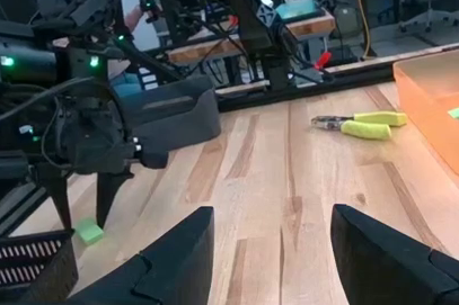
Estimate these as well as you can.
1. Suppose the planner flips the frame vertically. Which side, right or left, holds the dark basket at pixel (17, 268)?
left
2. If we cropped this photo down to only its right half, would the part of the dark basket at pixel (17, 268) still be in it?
no
